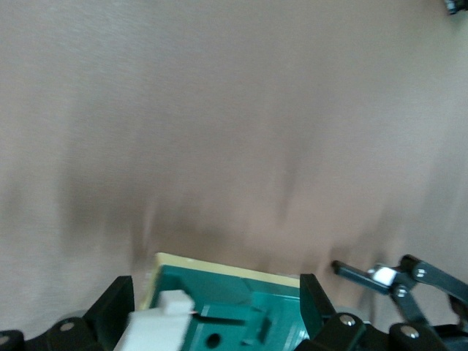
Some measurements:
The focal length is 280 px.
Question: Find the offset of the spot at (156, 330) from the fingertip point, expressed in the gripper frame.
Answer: The spot at (156, 330) is 2 centimetres to the left, 0 centimetres down and 4 centimetres back.

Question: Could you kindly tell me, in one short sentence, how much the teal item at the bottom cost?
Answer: I'm sorry, but its price can't be told from the photo.

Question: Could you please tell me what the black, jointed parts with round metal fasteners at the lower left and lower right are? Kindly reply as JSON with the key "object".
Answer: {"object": "gripper fingers"}

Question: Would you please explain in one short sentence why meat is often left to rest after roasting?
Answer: Resting helps the meat hold on to more of its juices when it is sliced.

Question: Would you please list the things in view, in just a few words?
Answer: Black gripper parts, teal object with cream edge, white piece, greyish surface

